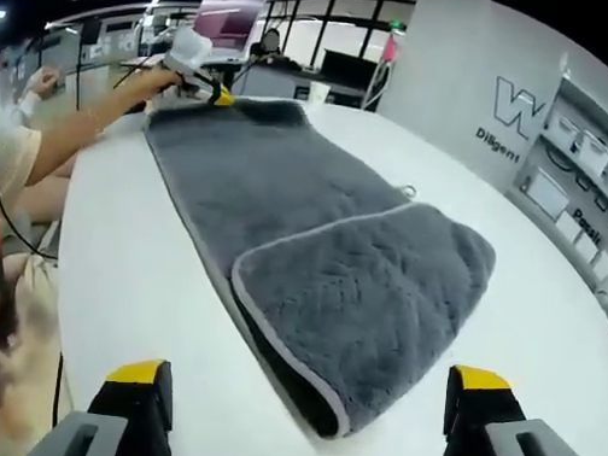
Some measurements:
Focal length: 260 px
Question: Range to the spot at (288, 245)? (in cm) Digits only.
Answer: 21.7

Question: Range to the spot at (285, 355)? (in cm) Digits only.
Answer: 13.2

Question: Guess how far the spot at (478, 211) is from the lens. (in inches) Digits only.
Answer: 19.2

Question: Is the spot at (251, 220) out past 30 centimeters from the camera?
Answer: No.

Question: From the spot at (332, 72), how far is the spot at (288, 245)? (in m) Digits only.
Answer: 3.731

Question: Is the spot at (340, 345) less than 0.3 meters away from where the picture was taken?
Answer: Yes.

